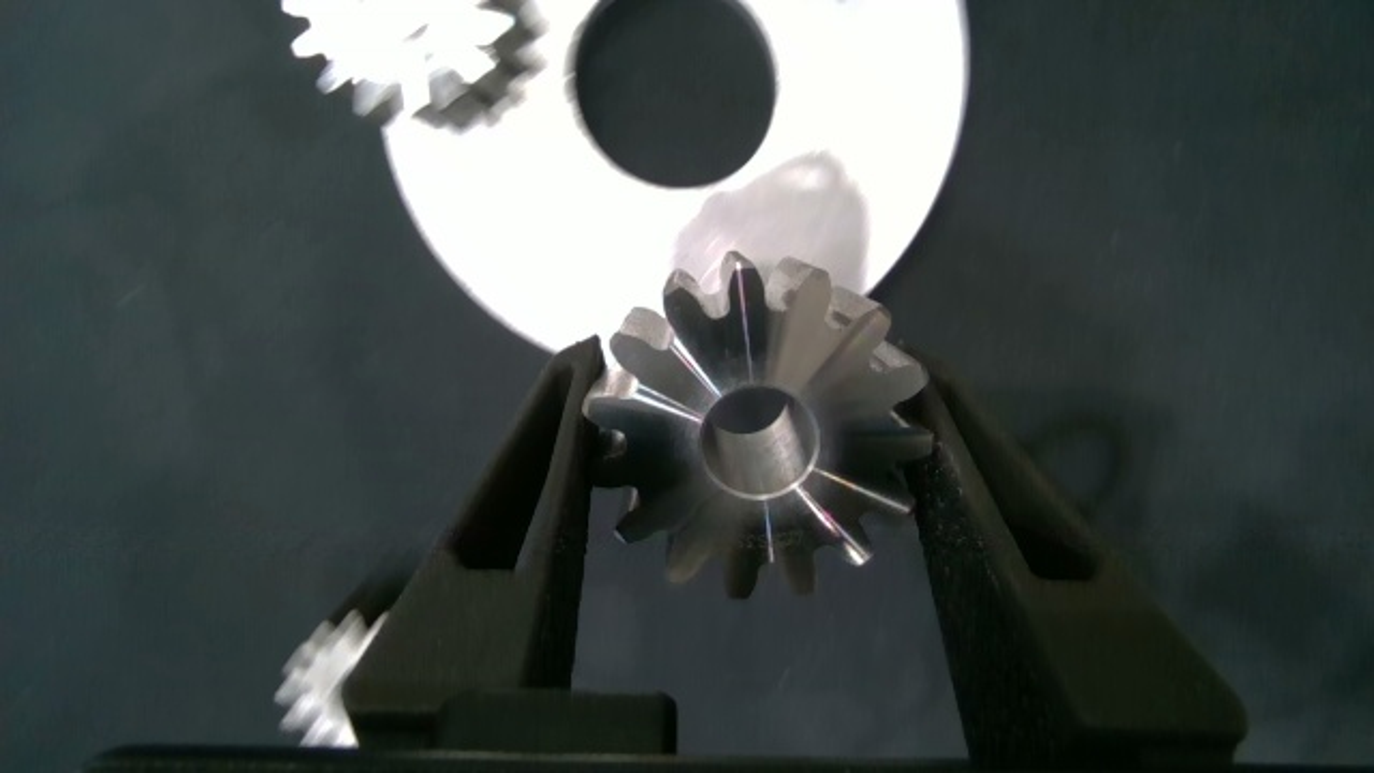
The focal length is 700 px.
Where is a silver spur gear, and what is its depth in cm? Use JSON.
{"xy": [750, 443], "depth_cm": 10.3}
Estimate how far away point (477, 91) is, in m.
0.167
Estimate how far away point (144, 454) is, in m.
0.190
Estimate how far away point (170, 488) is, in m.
0.192
